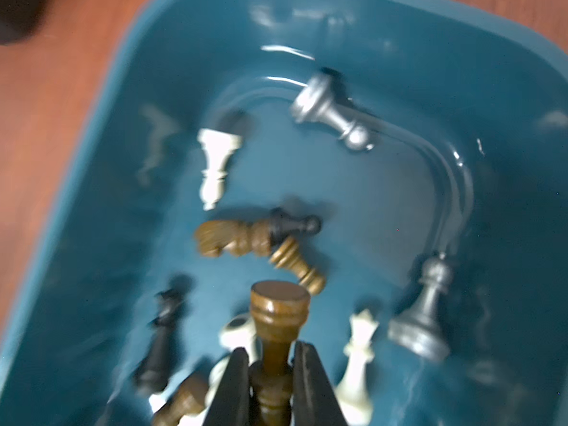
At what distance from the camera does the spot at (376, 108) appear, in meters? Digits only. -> 0.154
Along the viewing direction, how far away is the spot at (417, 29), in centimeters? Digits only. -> 10.6
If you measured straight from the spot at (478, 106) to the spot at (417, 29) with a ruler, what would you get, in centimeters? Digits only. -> 4.0
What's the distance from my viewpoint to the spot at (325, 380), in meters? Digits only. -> 0.083
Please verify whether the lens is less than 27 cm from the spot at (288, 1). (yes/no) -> Yes
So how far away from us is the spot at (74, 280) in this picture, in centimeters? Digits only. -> 12.4
